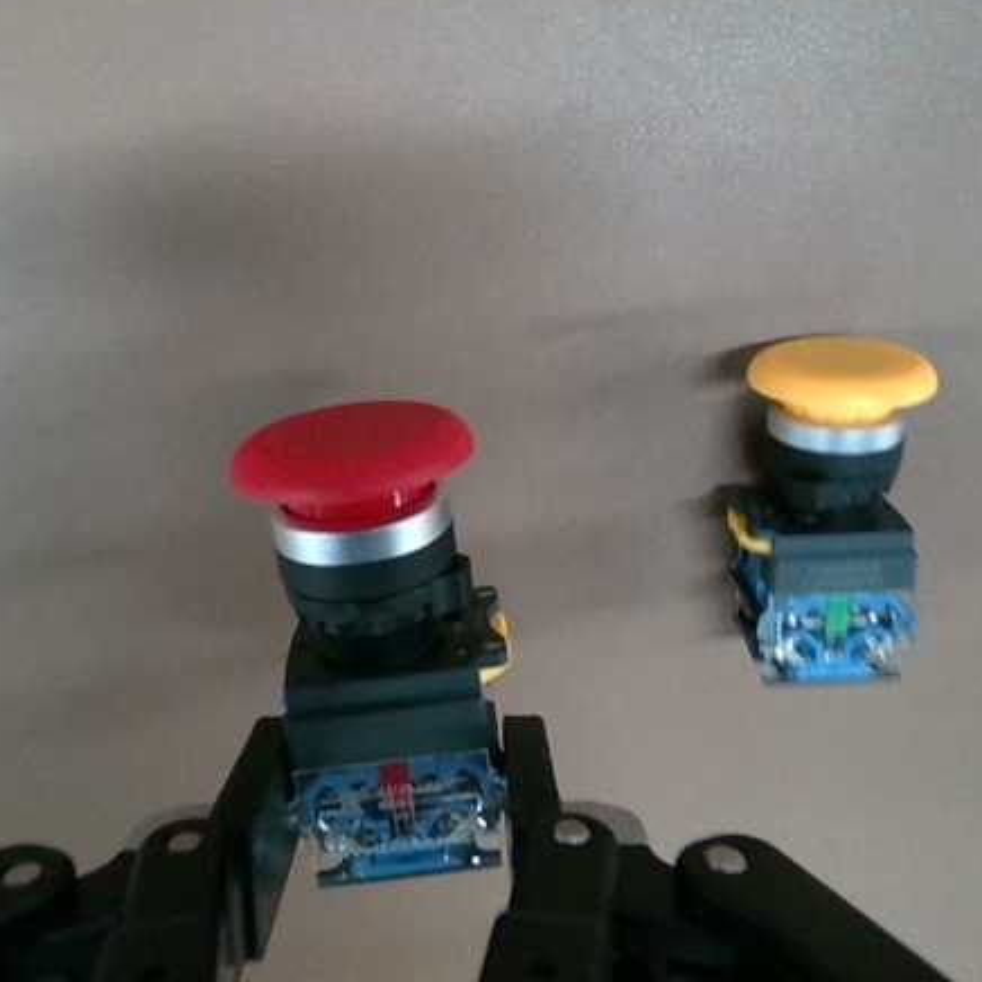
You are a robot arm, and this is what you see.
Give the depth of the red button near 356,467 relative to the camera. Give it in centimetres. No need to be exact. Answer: The depth is 13 centimetres.
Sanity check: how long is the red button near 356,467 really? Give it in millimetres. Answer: I'd guess 38 millimetres.
